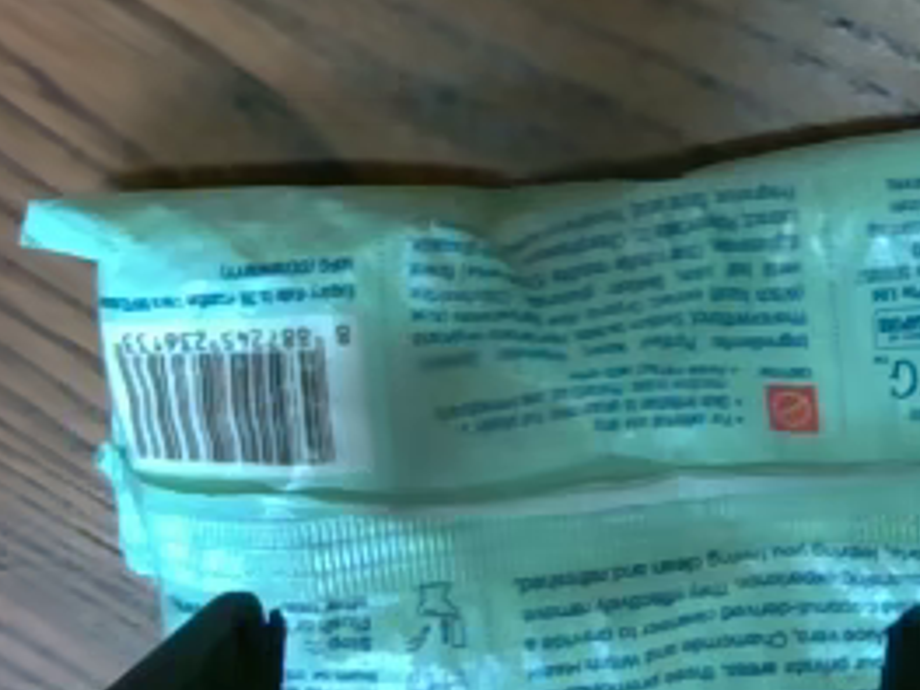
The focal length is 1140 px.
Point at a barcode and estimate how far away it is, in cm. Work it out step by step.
Pixel: (222, 404)
Edges: (222, 353), (228, 461)
Apparent size = √((228 - 222)² + (461 - 353)²) = 108 px
Actual size ≈ 1.2 cm
Depth = focal length × actual size / apparent size = 1140 × 1.2 / 108 = 12.7 cm
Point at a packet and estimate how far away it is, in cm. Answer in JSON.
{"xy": [589, 436], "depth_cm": 11.4}
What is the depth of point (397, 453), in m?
0.115
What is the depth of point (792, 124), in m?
0.133
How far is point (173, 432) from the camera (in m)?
0.118
